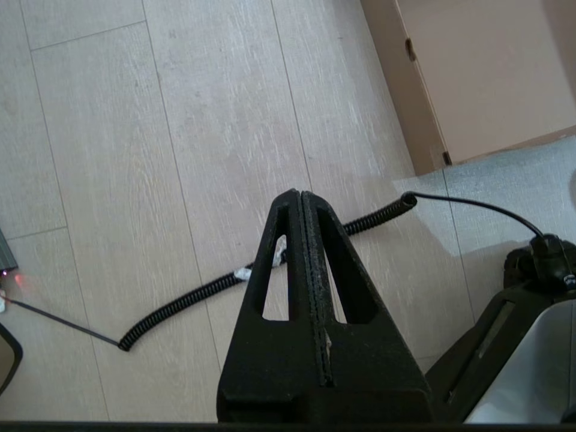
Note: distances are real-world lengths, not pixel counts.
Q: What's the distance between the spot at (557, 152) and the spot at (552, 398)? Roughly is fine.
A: 0.41 m
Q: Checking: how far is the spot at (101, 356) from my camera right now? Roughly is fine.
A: 0.63 m
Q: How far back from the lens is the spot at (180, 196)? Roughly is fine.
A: 0.63 m
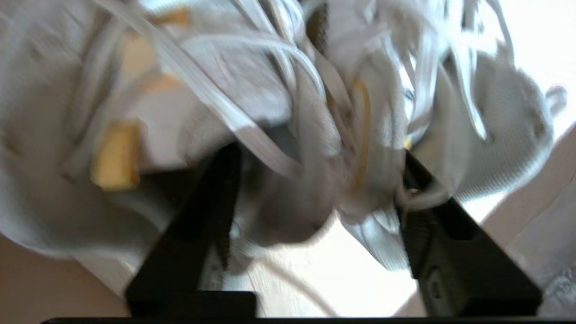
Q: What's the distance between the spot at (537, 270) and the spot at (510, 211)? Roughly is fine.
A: 0.17 m
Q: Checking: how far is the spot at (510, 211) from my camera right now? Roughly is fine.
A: 0.35 m
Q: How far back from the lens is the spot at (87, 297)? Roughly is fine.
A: 0.27 m
